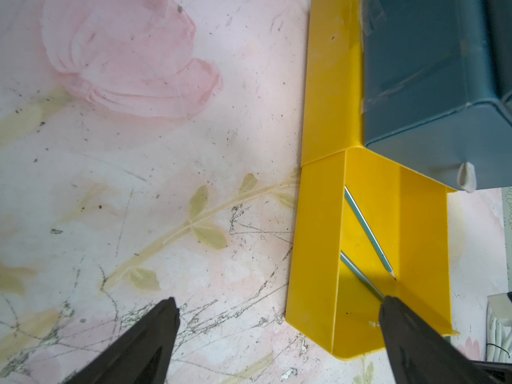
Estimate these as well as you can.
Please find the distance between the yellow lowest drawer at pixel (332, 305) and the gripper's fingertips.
72 millimetres.
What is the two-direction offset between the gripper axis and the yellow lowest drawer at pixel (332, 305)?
37 millimetres right and 49 millimetres down.
